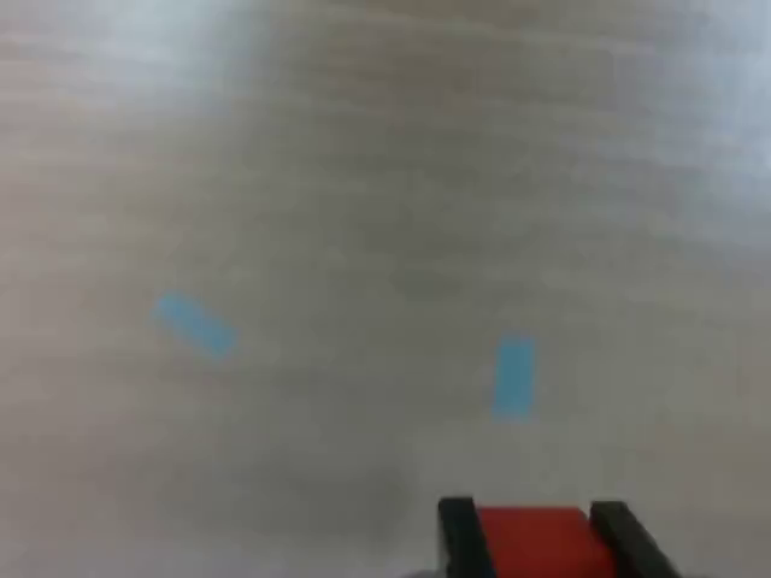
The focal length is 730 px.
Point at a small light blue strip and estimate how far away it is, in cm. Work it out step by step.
Location: (177, 312)
Edges: (160, 297), (230, 350)
Span in pixels = √((230 − 160)² + (350 − 297)²) = 88 px
Actual span ≈ 2.4 cm
Distance from the camera = focal length × actual span / span in pixels = 730 × 2.4 / 88 = 19.9 cm
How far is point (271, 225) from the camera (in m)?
0.201
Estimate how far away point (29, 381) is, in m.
0.210
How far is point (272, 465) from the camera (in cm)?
21.7
